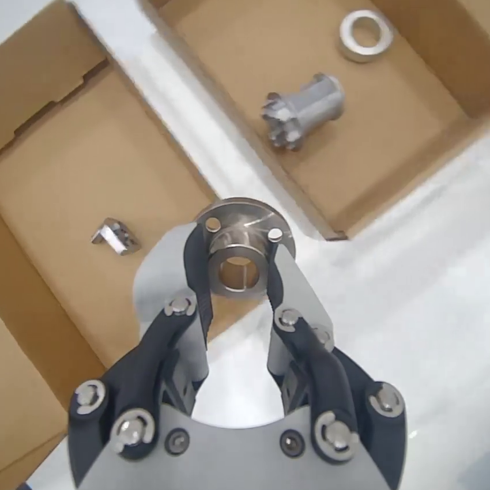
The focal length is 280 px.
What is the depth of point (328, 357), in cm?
7.9
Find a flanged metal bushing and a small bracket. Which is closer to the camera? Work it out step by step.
Flanged metal bushing: pixel (240, 222), depth ≈ 14.0 cm
Small bracket: pixel (115, 236), depth ≈ 26.4 cm
Depths: 14.0 < 26.4
Closer: flanged metal bushing
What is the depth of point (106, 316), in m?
0.293
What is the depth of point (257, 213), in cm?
13.9
